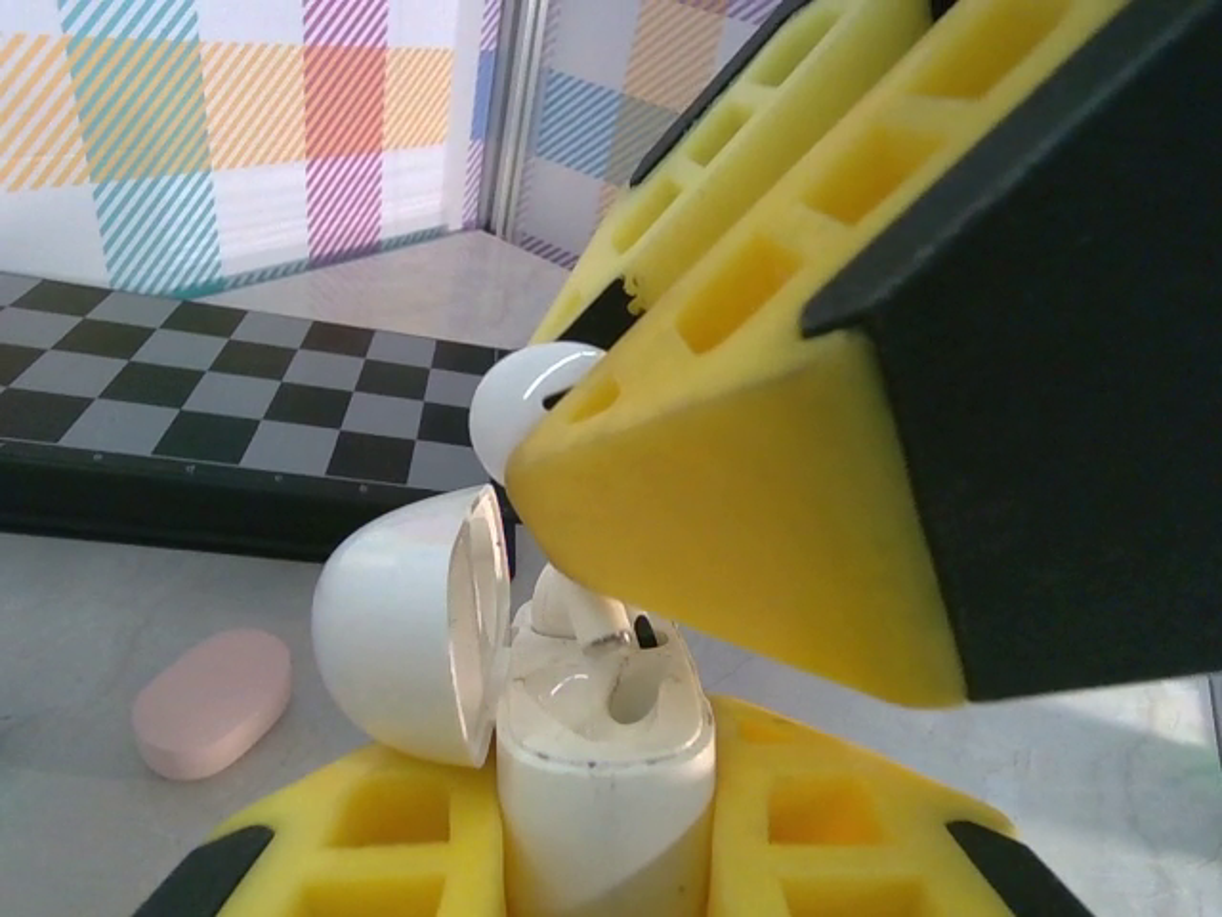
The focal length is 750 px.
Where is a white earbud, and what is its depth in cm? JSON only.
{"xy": [516, 392], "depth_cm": 7.3}
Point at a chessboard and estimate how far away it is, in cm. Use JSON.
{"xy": [167, 421], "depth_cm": 37.1}
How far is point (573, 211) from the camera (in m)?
0.83
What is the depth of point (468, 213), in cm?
84.8
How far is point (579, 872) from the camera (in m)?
0.06
